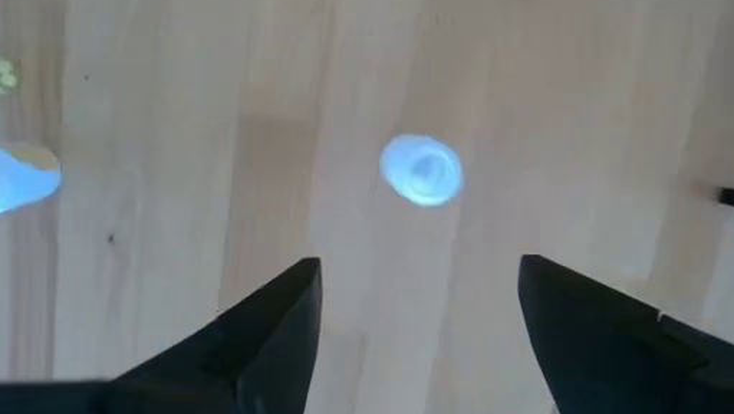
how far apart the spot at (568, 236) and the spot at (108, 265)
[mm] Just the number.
286
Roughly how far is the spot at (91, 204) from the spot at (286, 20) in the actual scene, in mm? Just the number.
154
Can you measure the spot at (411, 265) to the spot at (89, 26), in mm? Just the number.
227
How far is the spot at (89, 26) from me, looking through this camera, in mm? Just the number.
248
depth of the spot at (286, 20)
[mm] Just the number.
256
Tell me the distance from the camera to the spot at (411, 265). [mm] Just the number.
291
